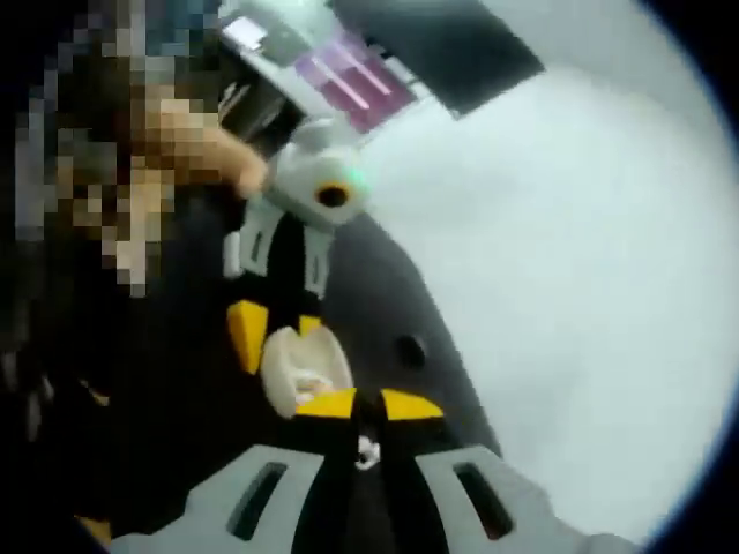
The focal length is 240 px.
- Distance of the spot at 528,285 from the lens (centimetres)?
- ~57.8 cm
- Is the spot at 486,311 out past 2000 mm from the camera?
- no
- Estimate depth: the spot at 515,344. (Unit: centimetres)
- ~54.1 cm
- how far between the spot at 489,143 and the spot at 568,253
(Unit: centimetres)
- ~66.1 cm
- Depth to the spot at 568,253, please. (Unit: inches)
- ~20.2 in
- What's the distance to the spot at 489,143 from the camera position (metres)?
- ~0.892 m
